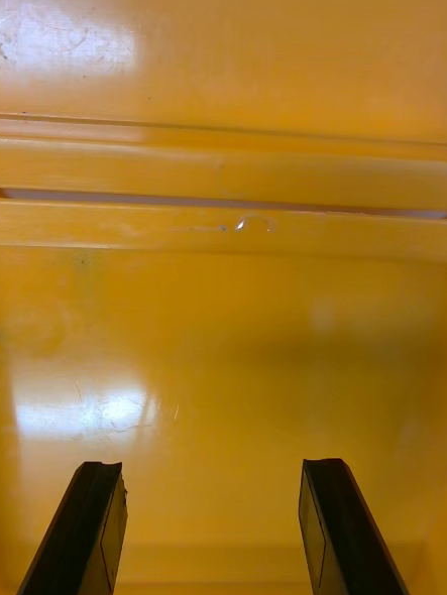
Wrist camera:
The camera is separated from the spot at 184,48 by 15.7 centimetres.
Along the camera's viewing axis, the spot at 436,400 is 23.4 centimetres out.
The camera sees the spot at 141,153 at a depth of 11.5 centimetres.
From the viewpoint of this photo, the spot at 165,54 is 15.8 centimetres away.
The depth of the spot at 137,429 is 23.3 centimetres.
